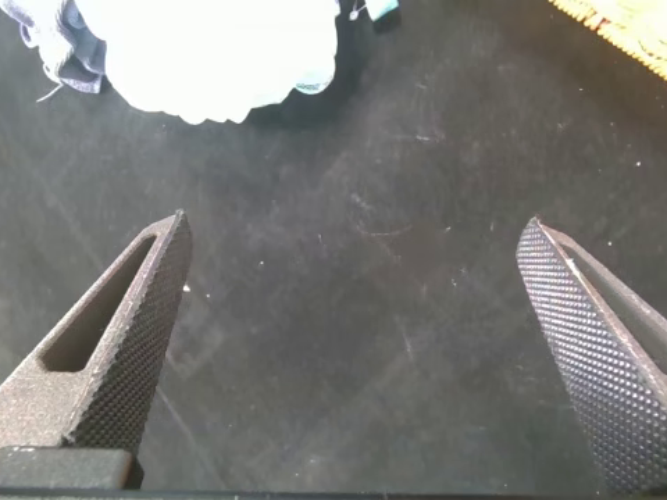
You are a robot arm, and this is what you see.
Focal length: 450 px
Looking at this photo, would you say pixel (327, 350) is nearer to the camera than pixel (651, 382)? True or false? false
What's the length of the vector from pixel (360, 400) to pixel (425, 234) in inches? 4.0
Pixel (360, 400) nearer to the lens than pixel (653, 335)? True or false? false
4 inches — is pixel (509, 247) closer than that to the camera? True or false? false
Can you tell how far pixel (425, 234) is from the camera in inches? 10.0
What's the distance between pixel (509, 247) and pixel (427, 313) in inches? 2.2
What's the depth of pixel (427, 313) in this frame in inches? 9.9
